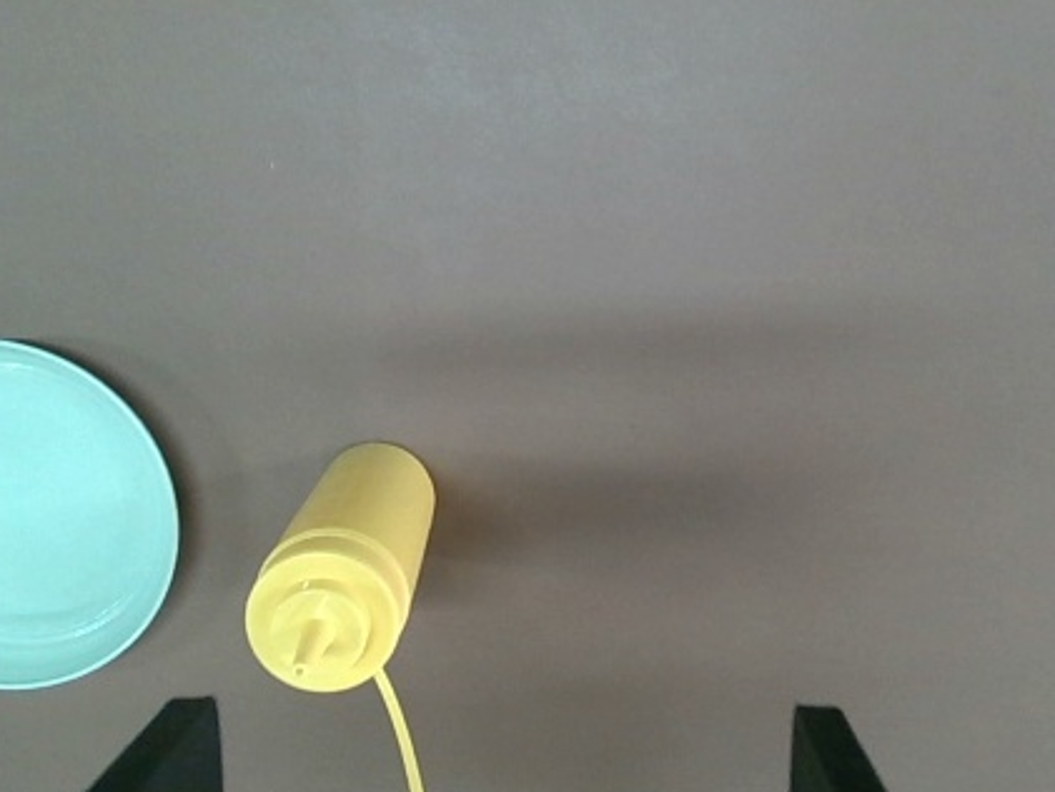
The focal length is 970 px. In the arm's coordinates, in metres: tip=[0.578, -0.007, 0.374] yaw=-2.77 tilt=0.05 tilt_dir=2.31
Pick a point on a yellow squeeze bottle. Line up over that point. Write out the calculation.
Yellow squeeze bottle: pixel (332, 595)
Where the gripper would land: (541, 371)
Offset right in the image ~ -0.082 m
Offset up in the image ~ -0.062 m
Image right, in the arm's axes = (cos(yaw), sin(yaw)) = (cos(-2.77), sin(-2.77)) = (-0.932, -0.363)
Image up, in the arm's axes = (-sin(yaw), cos(yaw)) = (0.363, -0.932)
Move = offset right * image right + offset up * image up = -0.082 * (-0.932, -0.363) + (-0.062) * (0.363, -0.932) = (0.054, 0.088) m
New position = tip + move = (0.578, -0.007) + (0.054, 0.088) = (0.632, 0.081) m
Distance to move = sqrt(0.054**2 + 0.088**2) = 0.103 m
Lined up before moving (within 0.02 m)? 0.103 >= 0.02, so no
